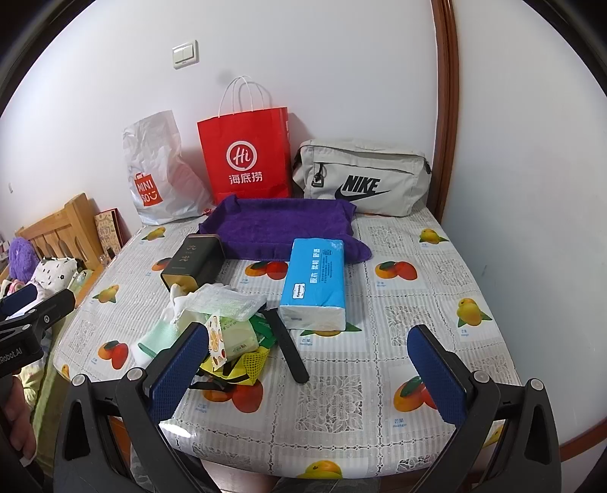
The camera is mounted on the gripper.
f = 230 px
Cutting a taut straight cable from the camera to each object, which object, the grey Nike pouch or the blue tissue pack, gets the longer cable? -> the grey Nike pouch
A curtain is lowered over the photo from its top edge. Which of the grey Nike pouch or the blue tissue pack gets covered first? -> the grey Nike pouch
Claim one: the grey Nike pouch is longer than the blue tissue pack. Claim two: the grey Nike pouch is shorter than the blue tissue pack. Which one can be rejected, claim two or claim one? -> claim two
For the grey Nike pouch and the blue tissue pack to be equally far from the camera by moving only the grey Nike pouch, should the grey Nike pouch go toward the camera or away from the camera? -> toward the camera
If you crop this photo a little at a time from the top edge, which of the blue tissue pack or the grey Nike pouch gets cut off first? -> the grey Nike pouch
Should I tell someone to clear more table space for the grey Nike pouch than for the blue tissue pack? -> yes
